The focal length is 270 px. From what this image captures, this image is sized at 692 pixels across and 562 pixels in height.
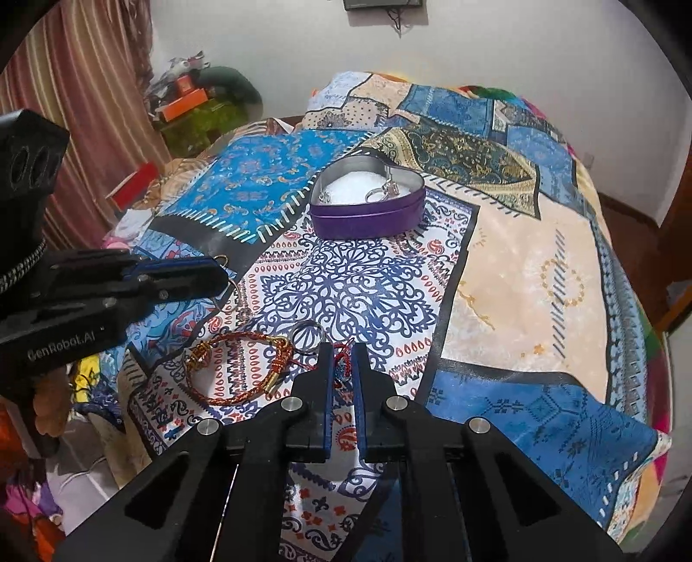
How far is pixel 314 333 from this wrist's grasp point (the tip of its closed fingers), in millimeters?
37

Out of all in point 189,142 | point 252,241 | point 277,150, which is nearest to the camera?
point 252,241

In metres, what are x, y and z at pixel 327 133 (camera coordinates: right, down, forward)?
(-0.016, -0.235, 0.364)

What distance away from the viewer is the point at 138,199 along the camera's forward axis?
0.816 metres

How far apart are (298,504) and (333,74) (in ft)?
5.555

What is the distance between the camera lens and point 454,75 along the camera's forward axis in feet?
3.132

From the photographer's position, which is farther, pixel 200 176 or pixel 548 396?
pixel 200 176

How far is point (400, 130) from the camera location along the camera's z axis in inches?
11.65

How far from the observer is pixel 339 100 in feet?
1.916

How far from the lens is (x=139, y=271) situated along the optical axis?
0.105 meters

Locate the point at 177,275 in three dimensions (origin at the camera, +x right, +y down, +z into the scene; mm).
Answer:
(-78, -5, 114)

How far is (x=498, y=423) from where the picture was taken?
0.101 meters

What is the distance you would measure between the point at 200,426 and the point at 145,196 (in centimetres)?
107.6

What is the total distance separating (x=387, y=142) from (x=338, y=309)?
23.2cm

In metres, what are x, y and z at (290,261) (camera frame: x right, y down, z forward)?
(-0.040, -0.022, 0.229)

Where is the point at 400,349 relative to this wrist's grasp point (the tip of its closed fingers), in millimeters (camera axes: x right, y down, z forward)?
(34, -1, 14)

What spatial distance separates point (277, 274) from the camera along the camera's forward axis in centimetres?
21.8

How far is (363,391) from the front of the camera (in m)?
0.086

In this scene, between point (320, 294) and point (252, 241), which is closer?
point (320, 294)

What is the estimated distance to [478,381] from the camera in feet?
0.405

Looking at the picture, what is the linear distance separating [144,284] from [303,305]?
0.099 m

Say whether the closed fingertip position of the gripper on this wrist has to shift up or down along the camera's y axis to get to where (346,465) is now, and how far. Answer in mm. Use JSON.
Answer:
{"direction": "down", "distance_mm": 45}

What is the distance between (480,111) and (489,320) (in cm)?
71.8

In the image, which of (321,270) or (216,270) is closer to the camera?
(216,270)

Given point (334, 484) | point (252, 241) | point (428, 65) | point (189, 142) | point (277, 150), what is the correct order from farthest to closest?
1. point (189, 142)
2. point (428, 65)
3. point (277, 150)
4. point (252, 241)
5. point (334, 484)

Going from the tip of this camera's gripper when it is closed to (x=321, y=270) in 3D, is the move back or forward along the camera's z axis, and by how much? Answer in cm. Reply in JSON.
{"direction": "forward", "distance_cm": 5.5}

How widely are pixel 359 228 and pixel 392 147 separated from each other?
152 mm
